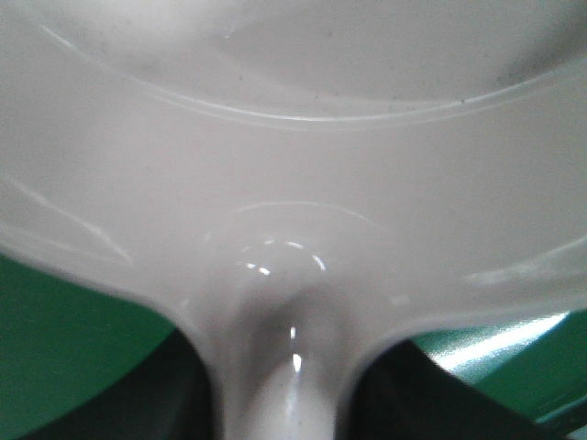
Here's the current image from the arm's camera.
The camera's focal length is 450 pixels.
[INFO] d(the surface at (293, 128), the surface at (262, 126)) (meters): 0.008
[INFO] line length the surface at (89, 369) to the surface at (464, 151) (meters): 0.218
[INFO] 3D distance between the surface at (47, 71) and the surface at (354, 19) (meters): 0.074
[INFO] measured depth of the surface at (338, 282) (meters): 0.102
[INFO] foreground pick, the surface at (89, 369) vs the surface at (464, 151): surface at (464, 151)
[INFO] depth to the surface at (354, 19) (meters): 0.106
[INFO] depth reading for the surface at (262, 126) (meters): 0.117
